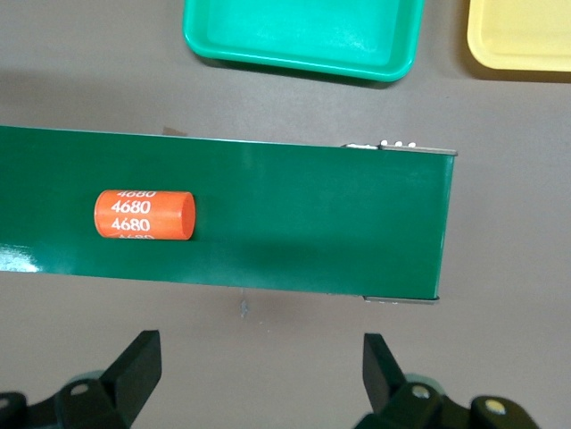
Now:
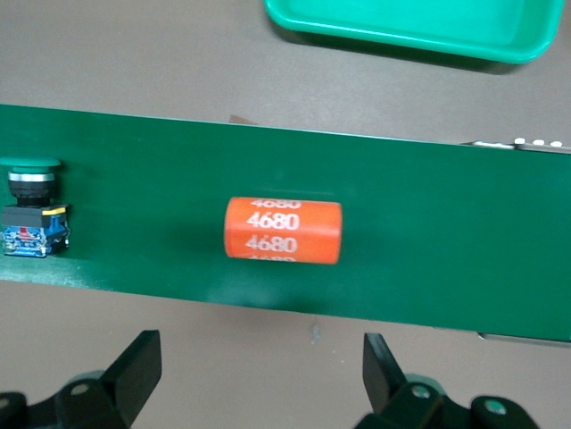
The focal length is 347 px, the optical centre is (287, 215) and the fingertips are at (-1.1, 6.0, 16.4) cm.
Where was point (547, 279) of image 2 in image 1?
[410, 250]
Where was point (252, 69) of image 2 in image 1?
[179, 88]
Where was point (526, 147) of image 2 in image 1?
[386, 147]
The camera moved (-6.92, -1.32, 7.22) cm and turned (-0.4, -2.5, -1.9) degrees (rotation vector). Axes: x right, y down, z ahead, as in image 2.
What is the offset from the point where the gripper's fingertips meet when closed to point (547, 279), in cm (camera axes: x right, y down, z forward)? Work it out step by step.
Match in image 1: (410, 250)
Lens distortion: small
With the camera's turn undone = (410, 250) rotated by (0.4, 2.5, 1.9) degrees = (426, 252)
Shift in x = 426 - 547 = -121 px
Pixels from centre = 426 - 287 = 139 px
Depth = (focal length * move right - pixels from centre * move ahead) / shift = (347 * (-6.92) - 139 * 7.22) / (-121) = (-2401.24 - 1003.58) / (-121) = -3404.82 / (-121) = 28.1 cm
Right of the camera ~ 21.3 cm
Down from the camera ~ 5.2 cm
From the fingertips = (right, down, depth) - fingertips = (21.3, 5.2, 28.1) - (-1.1, 6.0, 16.4) = (22.4, -0.8, 11.7) cm
Between the fingers? no
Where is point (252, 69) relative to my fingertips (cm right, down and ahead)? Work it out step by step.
Match in image 1: (179, 88)
Lens distortion: small
With the camera's turn undone = (179, 88) rotated by (0.4, 2.5, 1.9) degrees = (199, 84)
Shift in x = 199 - 252 = -53 px
Pixels from centre = 199 - 287 = -88 px
Depth = (focal length * move right - pixels from centre * move ahead) / shift = (347 * (-6.92) - (-88) * 7.22) / (-53) = (-2401.24 - (-635.36)) / (-53) = -1765.88 / (-53) = 33.3 cm
Right of the camera ~ -3.5 cm
Down from the camera ~ -14.1 cm
From the fingertips = (right, down, depth) - fingertips = (-3.5, -14.1, 33.3) - (-1.1, 6.0, 16.4) = (-2.4, -20.1, 16.9) cm
Between the fingers? no
